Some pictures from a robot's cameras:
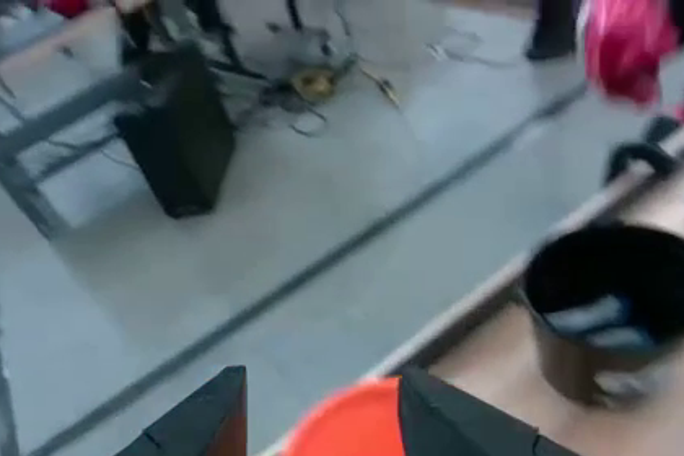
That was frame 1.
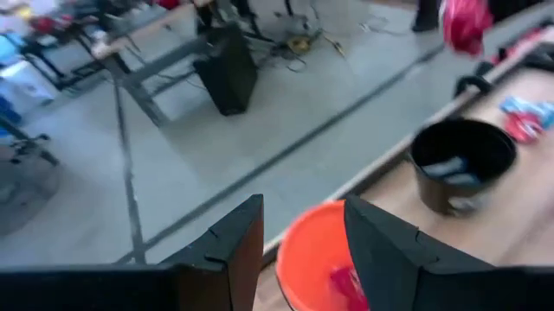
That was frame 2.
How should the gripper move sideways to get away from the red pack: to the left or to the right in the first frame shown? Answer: left
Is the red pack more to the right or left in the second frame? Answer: right
